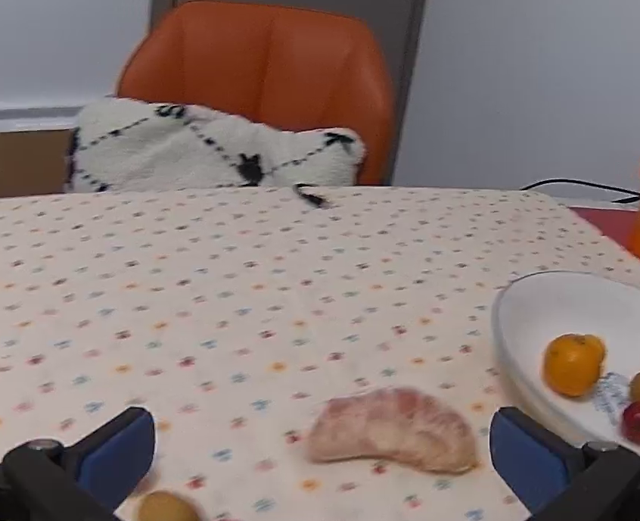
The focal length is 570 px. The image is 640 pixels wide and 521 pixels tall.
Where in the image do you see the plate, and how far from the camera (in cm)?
(512, 304), 35.6 cm

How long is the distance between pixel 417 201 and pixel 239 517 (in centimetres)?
42.9

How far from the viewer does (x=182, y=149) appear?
84.1 cm

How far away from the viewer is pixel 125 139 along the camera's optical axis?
32.42 inches

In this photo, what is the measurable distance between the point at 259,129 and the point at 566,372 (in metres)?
0.698

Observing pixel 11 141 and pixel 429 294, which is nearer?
pixel 429 294

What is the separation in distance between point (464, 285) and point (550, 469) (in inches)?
13.57

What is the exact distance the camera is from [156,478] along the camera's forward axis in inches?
9.38

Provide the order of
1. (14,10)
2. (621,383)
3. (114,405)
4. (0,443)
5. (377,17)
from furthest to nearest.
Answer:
1. (377,17)
2. (14,10)
3. (621,383)
4. (114,405)
5. (0,443)

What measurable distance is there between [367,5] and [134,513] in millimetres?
1765

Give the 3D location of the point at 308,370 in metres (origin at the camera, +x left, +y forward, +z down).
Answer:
(0.007, 0.324, 0.064)

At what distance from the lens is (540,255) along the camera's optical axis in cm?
51.4

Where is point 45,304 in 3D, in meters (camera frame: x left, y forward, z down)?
(0.181, 0.340, 0.027)

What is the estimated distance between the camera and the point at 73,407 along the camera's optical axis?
266 mm

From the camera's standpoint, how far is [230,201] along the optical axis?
524mm

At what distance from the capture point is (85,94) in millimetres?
1538

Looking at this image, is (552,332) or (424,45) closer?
(552,332)

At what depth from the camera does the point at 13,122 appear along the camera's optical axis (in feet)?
4.747
